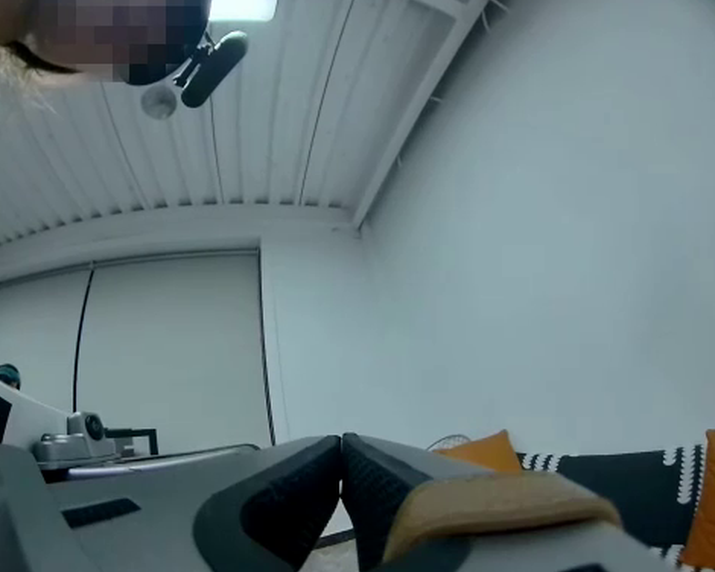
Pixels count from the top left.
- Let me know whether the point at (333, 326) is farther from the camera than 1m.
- yep
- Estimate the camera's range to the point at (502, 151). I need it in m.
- 1.22m
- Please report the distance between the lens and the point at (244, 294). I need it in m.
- 2.21m
